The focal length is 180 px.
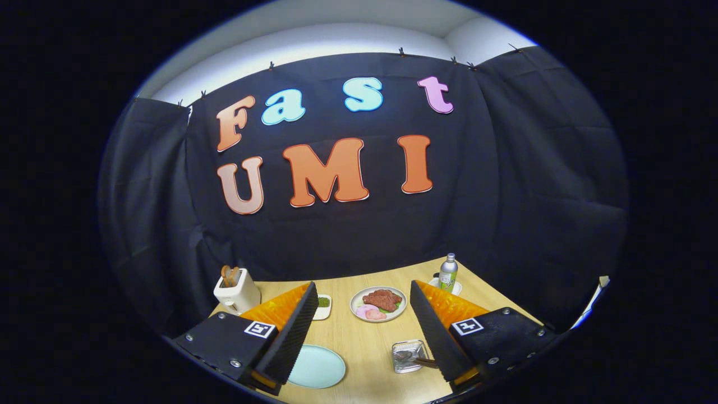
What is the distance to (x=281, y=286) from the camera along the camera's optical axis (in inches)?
28.09

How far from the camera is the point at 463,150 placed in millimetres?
791

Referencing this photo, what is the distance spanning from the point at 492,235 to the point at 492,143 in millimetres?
629

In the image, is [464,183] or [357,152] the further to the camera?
[464,183]

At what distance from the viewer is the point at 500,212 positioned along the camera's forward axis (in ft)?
2.80

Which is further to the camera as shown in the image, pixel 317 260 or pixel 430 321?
pixel 317 260

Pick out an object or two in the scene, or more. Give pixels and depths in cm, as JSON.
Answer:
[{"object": "white plate", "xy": [379, 303], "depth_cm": 53.5}, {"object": "pale wood table", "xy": [364, 336], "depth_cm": 41.3}]

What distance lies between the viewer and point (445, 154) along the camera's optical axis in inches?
30.88

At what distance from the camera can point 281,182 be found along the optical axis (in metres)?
0.76

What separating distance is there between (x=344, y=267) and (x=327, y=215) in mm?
311

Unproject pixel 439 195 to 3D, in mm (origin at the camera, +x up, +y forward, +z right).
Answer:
(77, 828, 362)

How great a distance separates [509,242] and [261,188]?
1347mm

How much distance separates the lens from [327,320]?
500 mm

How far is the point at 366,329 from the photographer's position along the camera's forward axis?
44.6cm

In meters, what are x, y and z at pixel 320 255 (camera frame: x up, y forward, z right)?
(-0.251, 0.843, -0.212)

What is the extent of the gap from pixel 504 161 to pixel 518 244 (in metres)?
0.53

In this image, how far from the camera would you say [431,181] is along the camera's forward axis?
2.657 feet

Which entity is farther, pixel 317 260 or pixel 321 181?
pixel 317 260
